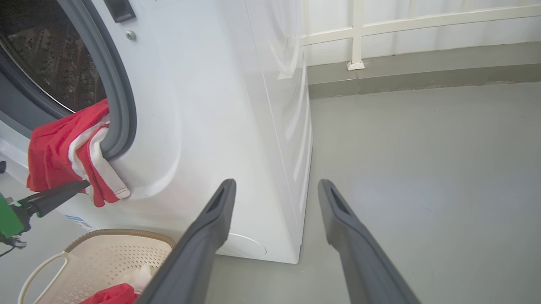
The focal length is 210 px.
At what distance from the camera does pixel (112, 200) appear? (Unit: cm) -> 32.2cm
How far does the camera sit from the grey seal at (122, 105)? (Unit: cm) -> 22.4cm
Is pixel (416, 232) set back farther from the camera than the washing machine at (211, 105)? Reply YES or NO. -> YES
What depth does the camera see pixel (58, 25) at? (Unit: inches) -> 16.6in
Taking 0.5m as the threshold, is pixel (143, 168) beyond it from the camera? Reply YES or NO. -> NO
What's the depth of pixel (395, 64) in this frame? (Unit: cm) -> 81.5cm
